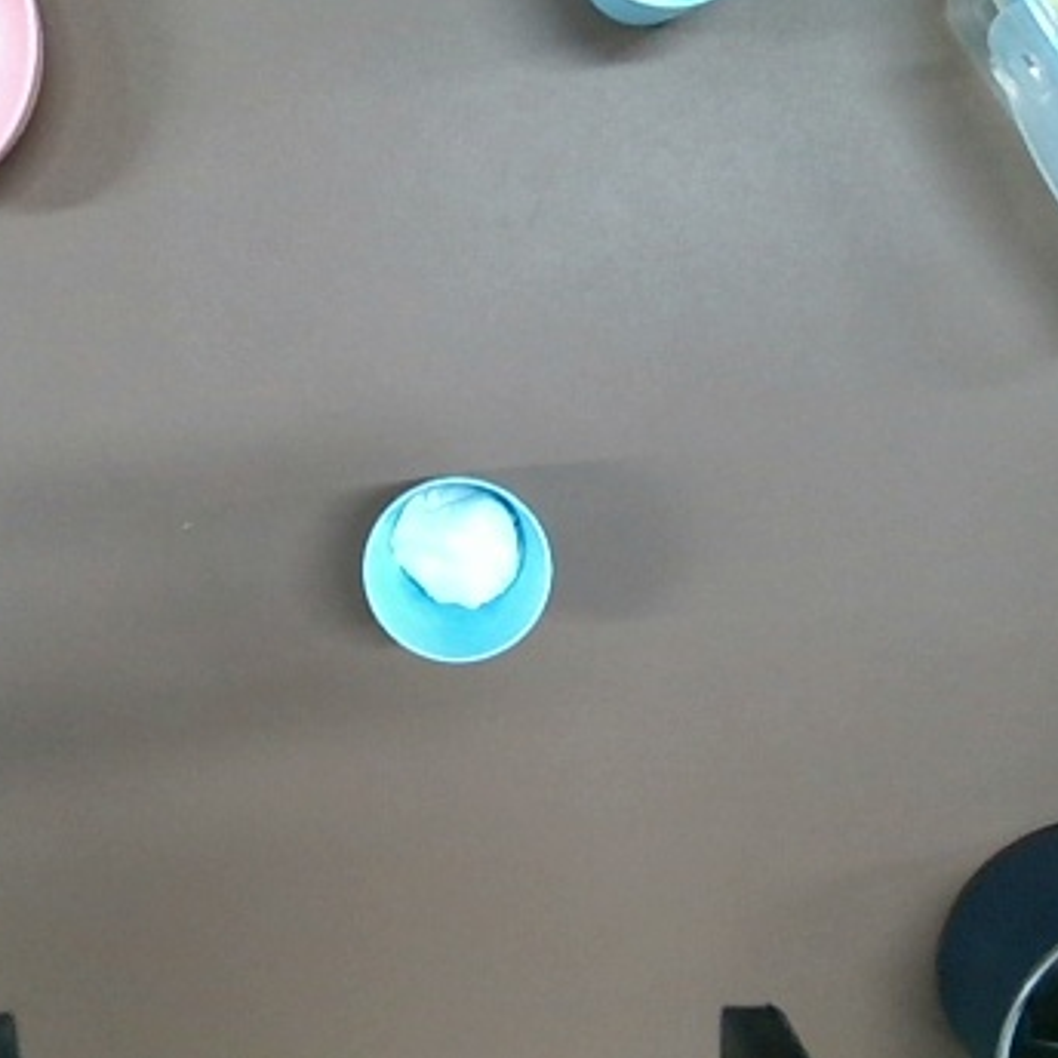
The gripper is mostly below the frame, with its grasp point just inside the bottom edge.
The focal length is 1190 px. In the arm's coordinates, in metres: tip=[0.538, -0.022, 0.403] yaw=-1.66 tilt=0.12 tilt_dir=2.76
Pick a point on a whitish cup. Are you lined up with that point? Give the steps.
Whitish cup: pixel (456, 567)
Going straight down, the gripper lands at: (450, 527)
Error right in the picture ≈ 0.003 m
Error up in the picture ≈ -0.018 m
Picture right, in the arm's axes = (cos(yaw), sin(yaw)) = (cos(-1.66), sin(-1.66)) = (-0.089, -0.996)
Picture up, in the arm's axes = (-sin(yaw), cos(yaw)) = (0.996, -0.089)
Move = error right · picture right + error up · picture up = 0.003 · (-0.089, -0.996) + (-0.018) · (0.996, -0.089) = (-0.018, -0.001) m
Target = tip + move = (0.538, -0.022) + (-0.018, -0.001) = (0.520, -0.023) m
Length of the move = √((-0.018)² + (-0.001)²) = 0.018 m
Lined up (within 0.02 m)? 0.018 < 0.02, so yes
